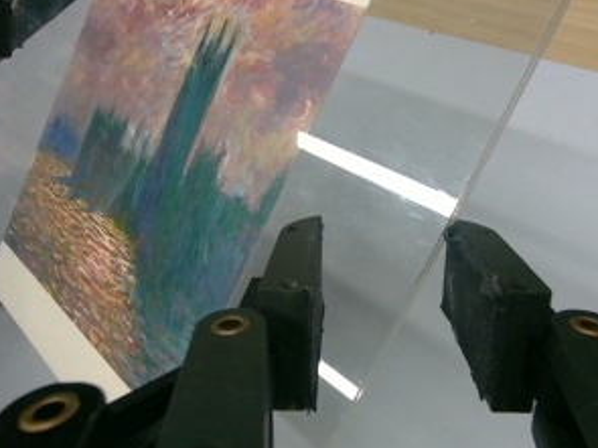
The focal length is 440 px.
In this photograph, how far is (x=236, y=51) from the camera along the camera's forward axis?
0.169 meters

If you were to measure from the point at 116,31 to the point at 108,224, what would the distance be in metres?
0.085

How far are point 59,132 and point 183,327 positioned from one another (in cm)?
11.8

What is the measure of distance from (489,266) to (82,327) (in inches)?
7.40

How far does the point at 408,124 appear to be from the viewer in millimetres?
118

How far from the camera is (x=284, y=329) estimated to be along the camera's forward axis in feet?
0.250

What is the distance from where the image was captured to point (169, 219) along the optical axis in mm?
180

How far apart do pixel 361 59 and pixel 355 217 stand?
0.048m

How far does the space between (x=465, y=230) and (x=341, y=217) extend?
4.2 centimetres

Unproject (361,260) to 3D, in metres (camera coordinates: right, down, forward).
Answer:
(0.018, 0.010, 0.122)

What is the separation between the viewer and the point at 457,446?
0.185 meters

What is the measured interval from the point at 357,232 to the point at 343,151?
0.085ft

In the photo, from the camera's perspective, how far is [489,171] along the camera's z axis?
24.6 cm

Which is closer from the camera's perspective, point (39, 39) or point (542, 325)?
point (542, 325)

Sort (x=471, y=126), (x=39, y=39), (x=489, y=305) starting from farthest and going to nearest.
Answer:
(x=39, y=39), (x=471, y=126), (x=489, y=305)

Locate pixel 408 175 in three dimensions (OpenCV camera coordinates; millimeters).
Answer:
(30, -13, 116)

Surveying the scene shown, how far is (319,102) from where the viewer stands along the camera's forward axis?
0.142 m

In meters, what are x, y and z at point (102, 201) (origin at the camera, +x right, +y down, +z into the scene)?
(-0.085, -0.010, 0.203)

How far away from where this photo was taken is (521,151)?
24.5 cm

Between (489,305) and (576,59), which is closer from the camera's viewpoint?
(489,305)

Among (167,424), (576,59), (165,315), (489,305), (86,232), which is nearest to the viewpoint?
(167,424)

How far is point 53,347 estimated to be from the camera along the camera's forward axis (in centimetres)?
21.7

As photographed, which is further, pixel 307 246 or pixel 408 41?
pixel 408 41
